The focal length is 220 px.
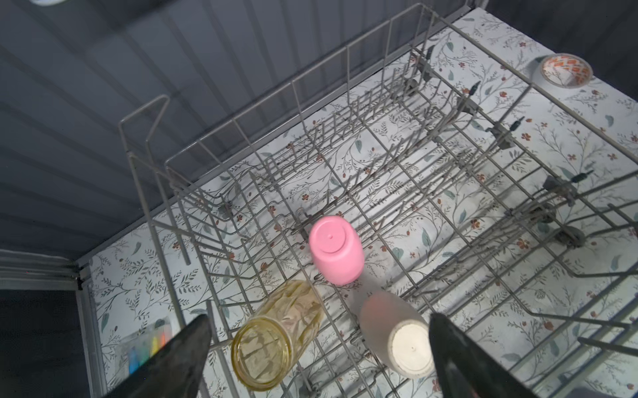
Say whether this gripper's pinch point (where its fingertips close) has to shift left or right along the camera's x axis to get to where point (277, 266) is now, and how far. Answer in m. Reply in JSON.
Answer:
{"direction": "left", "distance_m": 0.077}

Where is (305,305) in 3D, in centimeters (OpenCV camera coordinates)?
(-1.8, 12.8, 28.5)

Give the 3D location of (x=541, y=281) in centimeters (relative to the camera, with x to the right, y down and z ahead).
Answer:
(35.6, 12.3, 35.7)

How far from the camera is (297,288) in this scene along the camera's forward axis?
0.312 m

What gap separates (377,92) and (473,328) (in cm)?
44.9

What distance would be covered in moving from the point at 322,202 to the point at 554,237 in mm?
400

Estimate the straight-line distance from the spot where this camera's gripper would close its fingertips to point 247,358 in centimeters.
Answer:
16.8

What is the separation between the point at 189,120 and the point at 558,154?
707 millimetres

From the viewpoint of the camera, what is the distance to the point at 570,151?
423mm

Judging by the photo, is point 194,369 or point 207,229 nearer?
point 194,369

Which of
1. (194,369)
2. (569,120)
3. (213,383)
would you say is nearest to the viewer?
(194,369)

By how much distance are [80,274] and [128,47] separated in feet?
1.590

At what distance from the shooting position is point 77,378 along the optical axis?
1.424 ft

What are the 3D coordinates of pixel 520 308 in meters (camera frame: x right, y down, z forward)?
(0.315, 0.160, 0.349)

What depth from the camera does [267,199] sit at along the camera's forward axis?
0.477m

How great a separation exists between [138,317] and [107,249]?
0.560 ft

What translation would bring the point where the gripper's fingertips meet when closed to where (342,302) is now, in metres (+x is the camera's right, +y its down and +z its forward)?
(0.041, 0.115, 0.288)

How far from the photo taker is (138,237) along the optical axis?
48.8cm

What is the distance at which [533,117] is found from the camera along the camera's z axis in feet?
1.503

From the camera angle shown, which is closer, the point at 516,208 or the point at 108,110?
the point at 108,110

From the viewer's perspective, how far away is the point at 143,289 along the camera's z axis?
44.7 cm

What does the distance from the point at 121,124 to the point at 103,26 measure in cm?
12.6

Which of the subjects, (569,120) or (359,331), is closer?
(359,331)

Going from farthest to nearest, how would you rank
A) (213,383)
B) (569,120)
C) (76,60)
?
(569,120)
(213,383)
(76,60)

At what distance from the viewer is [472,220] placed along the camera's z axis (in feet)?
1.328

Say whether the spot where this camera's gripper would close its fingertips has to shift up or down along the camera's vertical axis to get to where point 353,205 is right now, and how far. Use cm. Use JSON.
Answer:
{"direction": "up", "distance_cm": 4.0}

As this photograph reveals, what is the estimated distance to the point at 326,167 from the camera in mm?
483
